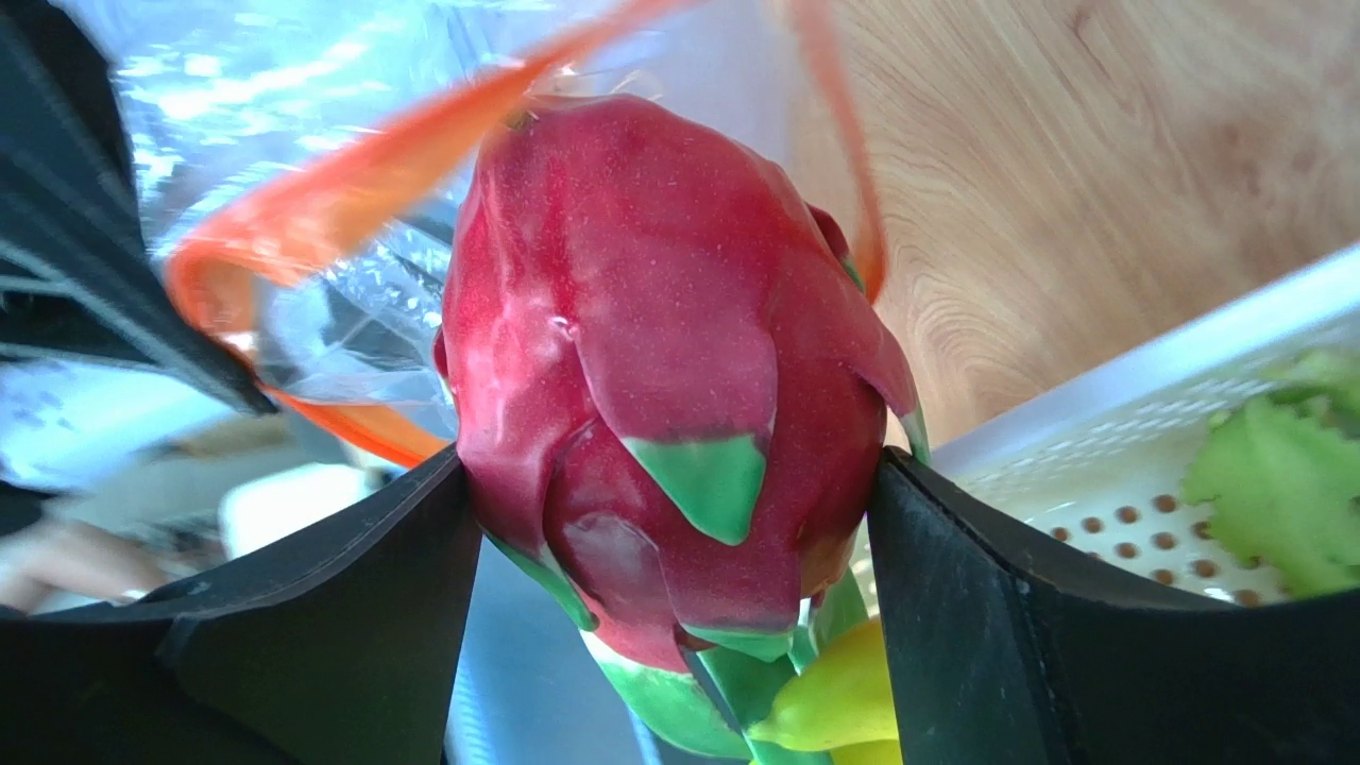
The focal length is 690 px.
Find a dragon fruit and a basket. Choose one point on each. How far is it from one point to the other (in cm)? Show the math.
Dragon fruit: at (673, 362), depth: about 10.9 cm
Basket: at (1074, 463), depth: about 18.6 cm
Gap in the image plane: about 11.3 cm
Depth gap = 18.6 - 10.9 = 7.7 cm
Total distance = sqrt(gap in the image plane^2 + depth gap^2) = sqrt(11.3^2 + 7.7^2) = 13.7 cm
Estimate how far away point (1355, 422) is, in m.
0.161
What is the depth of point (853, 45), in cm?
28.4
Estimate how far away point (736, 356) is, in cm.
10.9
